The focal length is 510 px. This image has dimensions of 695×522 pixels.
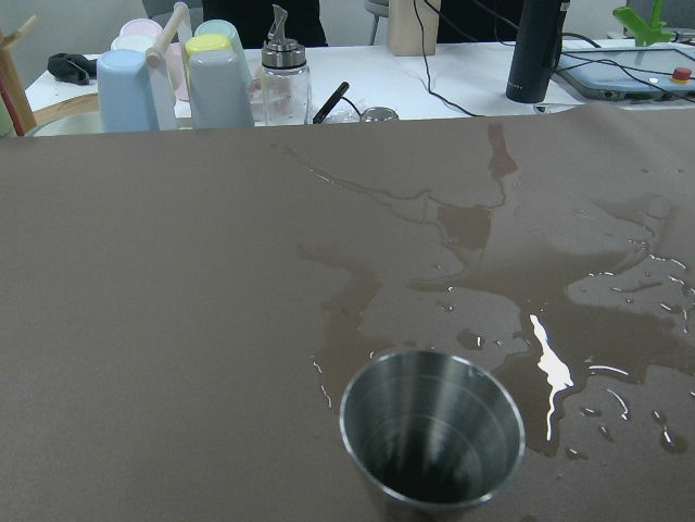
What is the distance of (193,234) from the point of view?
392 mm

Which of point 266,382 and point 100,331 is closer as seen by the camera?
point 266,382

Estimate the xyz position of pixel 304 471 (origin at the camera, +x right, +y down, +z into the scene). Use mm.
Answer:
(-21, 99, 241)

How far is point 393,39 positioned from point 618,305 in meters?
0.94

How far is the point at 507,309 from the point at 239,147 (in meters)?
0.32

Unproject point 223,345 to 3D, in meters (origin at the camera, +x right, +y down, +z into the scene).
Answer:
(-0.075, 0.049, 0.303)

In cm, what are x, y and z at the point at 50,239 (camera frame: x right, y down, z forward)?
(-22.7, -1.8, 38.5)

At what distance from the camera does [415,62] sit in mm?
1079

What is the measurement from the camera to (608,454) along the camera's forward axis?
9.86 inches

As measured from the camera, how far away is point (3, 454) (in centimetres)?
24.6

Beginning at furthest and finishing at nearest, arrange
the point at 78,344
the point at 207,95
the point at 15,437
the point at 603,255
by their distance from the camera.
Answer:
the point at 207,95, the point at 603,255, the point at 78,344, the point at 15,437

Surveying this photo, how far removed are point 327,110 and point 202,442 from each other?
621mm

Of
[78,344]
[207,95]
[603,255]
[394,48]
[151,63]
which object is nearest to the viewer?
[78,344]

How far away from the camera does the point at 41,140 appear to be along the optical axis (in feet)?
1.70

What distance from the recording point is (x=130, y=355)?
11.66 inches

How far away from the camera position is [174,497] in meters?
0.23

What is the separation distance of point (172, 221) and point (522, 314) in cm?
27.5

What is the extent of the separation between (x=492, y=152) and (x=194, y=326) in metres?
0.35

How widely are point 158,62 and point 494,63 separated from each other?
784mm

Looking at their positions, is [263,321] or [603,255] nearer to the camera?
[263,321]

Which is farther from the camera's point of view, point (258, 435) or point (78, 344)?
point (78, 344)

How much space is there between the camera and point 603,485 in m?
0.24

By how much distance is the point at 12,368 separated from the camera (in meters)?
0.29
